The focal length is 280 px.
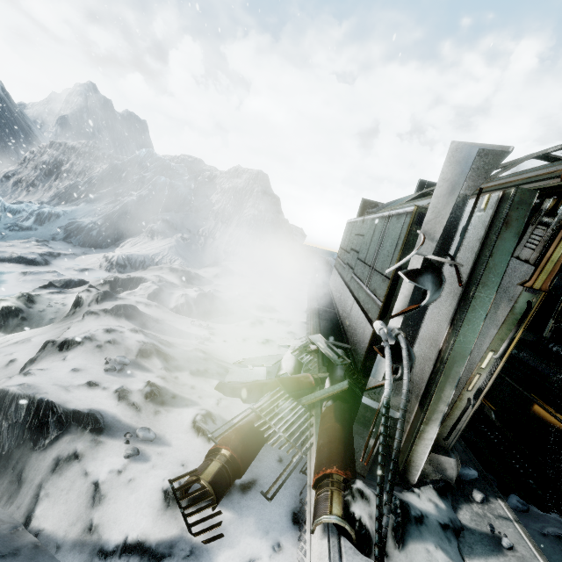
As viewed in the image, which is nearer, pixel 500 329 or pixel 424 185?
pixel 500 329

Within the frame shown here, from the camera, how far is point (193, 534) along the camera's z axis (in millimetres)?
2031

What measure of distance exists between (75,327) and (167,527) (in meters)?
3.30

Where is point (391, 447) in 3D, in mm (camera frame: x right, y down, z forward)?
(1172, 1770, 2988)

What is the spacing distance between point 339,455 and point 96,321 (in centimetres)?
403

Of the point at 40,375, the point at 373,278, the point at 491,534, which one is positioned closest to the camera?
the point at 491,534

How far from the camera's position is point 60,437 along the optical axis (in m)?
2.42

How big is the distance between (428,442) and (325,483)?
1.01 metres

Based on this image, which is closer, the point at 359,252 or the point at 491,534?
the point at 491,534

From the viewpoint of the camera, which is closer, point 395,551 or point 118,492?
point 395,551

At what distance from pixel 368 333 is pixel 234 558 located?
3165 millimetres

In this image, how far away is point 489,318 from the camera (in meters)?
2.31

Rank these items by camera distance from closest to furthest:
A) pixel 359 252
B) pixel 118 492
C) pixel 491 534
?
1. pixel 118 492
2. pixel 491 534
3. pixel 359 252

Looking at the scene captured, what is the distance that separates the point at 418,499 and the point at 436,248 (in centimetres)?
221

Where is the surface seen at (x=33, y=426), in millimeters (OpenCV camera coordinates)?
(-2110, 1240, 2398)

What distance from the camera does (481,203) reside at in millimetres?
2541

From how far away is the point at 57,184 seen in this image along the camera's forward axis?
17.6 m

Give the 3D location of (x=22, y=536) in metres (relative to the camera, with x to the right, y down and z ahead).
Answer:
(-1.80, 1.77, 1.96)

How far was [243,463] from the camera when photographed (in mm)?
2436

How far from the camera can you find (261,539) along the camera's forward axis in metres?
2.05

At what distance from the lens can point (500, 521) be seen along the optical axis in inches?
97.4

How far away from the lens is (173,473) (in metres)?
2.34

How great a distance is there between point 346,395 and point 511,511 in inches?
68.8
